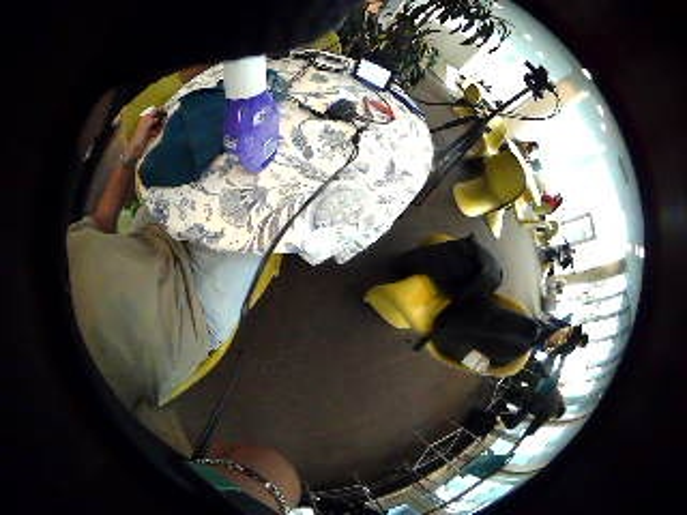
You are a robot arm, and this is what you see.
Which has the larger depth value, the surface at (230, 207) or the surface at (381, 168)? The surface at (381, 168)
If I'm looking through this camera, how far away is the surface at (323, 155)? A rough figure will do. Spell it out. Twenty-nine centimetres
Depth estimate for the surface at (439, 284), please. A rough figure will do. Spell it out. Sixty-eight centimetres
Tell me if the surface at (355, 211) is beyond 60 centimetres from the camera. No
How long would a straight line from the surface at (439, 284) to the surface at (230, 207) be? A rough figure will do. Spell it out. Eighty centimetres
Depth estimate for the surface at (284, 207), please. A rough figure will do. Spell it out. Twenty-five centimetres
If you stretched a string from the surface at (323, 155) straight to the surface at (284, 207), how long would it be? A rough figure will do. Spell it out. Fourteen centimetres
